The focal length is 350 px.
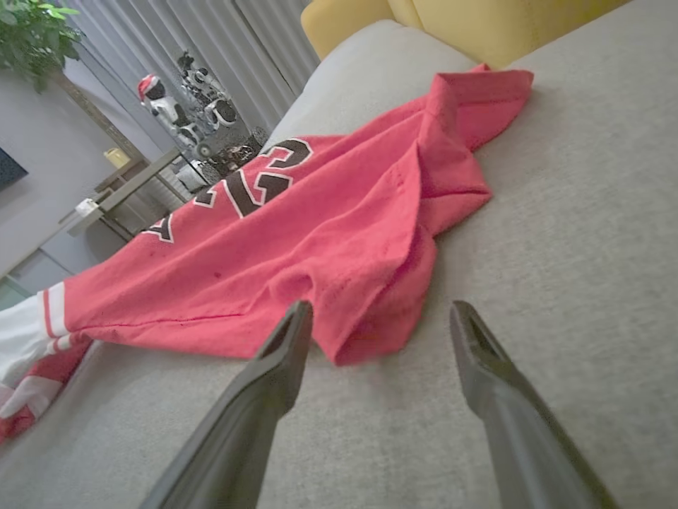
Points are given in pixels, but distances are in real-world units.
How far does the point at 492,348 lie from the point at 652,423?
5.1 centimetres

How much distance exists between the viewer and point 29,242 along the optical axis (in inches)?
82.28

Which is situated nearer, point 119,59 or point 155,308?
point 155,308

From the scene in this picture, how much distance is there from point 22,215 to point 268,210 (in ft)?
9.645

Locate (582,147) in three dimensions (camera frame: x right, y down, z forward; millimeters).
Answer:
(123, -55, 167)

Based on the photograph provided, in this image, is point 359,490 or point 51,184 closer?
point 359,490

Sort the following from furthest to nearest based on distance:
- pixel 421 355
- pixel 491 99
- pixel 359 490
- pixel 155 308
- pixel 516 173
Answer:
pixel 155 308 → pixel 491 99 → pixel 516 173 → pixel 421 355 → pixel 359 490

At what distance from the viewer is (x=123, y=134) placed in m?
3.101

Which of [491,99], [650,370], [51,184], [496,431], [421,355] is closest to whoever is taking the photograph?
[496,431]

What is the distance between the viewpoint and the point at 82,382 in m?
0.277

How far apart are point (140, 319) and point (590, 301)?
0.928ft

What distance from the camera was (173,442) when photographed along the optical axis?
0.568ft

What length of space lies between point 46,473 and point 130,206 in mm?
3043

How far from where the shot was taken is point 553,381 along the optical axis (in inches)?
3.99

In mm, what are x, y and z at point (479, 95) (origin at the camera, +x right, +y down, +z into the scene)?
(86, -97, 213)

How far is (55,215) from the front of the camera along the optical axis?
2271 millimetres

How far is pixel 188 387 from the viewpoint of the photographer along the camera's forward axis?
19.7 cm

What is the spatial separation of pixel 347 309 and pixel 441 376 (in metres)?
0.047

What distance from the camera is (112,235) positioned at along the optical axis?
2.590m

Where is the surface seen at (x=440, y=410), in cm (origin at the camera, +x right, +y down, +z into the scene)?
(3.5, 5.4, 11.4)

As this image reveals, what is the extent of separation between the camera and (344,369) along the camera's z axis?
148 mm

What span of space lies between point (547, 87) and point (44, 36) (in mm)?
3785

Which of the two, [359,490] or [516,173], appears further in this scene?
[516,173]
